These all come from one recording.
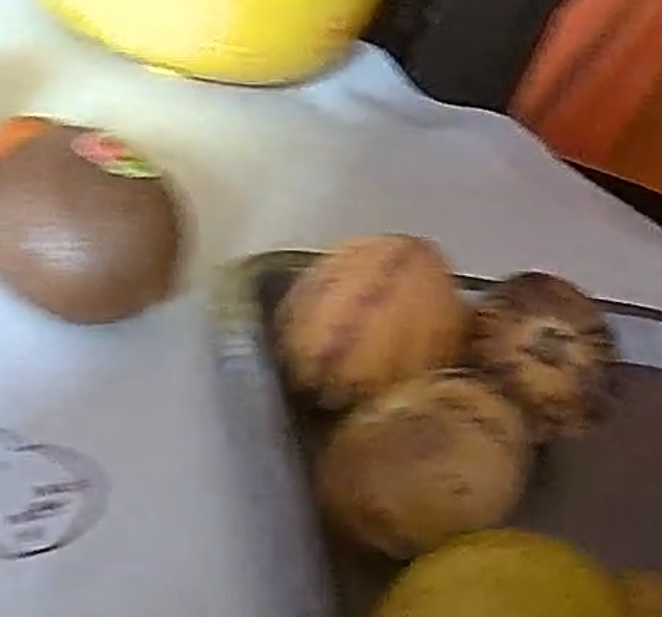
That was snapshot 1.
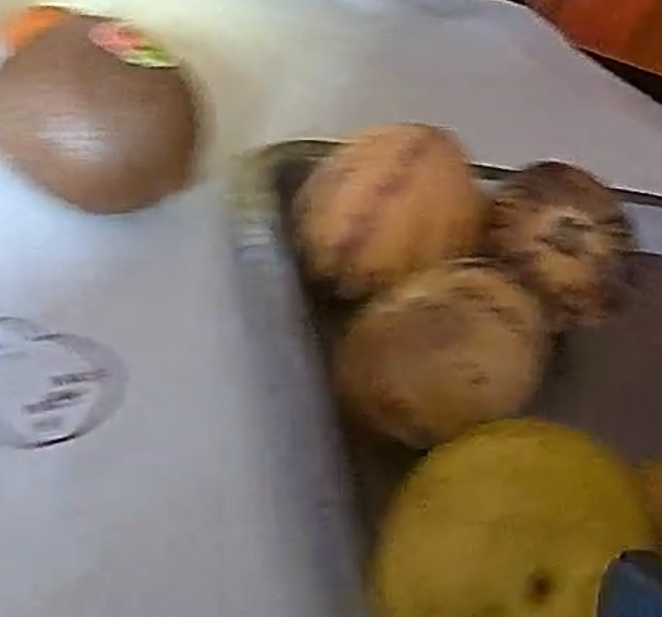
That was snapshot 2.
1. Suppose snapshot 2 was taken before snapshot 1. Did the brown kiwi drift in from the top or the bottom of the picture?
the top
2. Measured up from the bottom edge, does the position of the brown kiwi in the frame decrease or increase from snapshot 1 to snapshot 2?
increase
